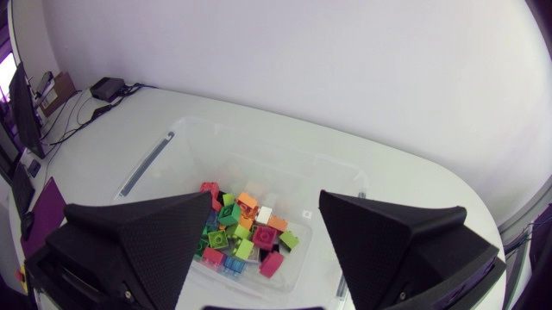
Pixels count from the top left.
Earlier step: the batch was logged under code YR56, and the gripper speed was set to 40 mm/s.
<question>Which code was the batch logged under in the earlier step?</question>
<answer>Code YR56</answer>
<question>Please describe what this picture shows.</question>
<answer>The picture shows a two-fingered black gripper above a clear plastic container of colourful toy bricks on a white table, with a pale wall behind it and cables and small electronic devices at the left.</answer>
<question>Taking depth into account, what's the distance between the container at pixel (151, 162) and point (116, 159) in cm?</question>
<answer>33.7</answer>
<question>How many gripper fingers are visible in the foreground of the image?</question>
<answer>Two gripper fingers</answer>
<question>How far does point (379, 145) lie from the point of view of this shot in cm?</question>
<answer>48.9</answer>
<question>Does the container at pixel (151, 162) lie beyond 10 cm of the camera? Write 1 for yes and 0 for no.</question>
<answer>1</answer>
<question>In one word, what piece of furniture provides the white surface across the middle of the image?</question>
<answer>Table</answer>
